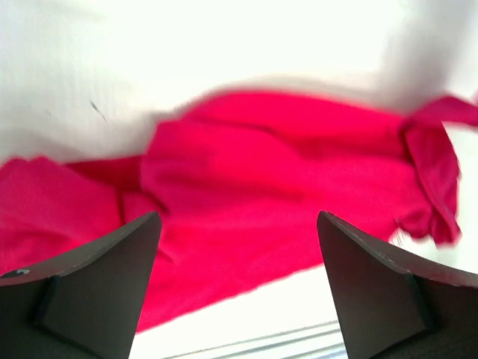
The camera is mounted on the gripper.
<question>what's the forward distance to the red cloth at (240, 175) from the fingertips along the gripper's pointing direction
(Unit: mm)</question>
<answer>~91mm</answer>
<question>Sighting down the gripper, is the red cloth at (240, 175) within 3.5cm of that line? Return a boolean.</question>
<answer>False</answer>
